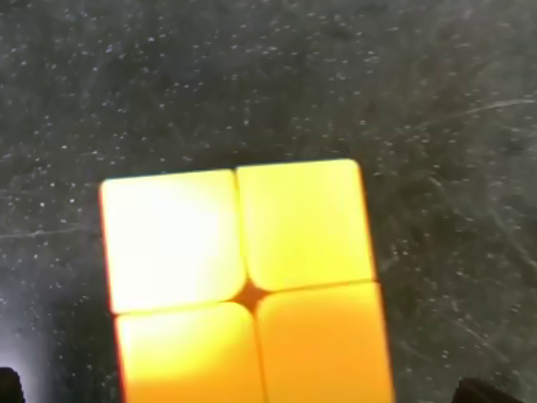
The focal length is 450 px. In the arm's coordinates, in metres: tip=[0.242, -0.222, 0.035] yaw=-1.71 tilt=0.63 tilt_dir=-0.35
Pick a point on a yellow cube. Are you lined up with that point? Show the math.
Yellow cube: pixel (247, 307)
Going straight down, the gripper lands at: (238, 382)
Gap right in the image ≈ -0.001 m
Gap up in the image ≈ 0.016 m
Image right, in the arm's axes = (cos(yaw), sin(yaw)) = (cos(-1.71), sin(-1.71)) = (-0.139, -0.990)
Image up, in the arm's axes = (-sin(yaw), cos(yaw)) = (0.990, -0.139)
Move = gap right * image right + gap up * image up = -0.001 * (-0.139, -0.990) + 0.016 * (0.990, -0.139) = (0.016, -0.001) m
Target = tip + move = (0.242, -0.222) + (0.016, -0.001) = (0.258, -0.223) m
Distance to move = sqrt(0.016^2 + (-0.001)^2) = 0.016 m
Lined up (within 0.02 m)? 0.016 < 0.02, so yes
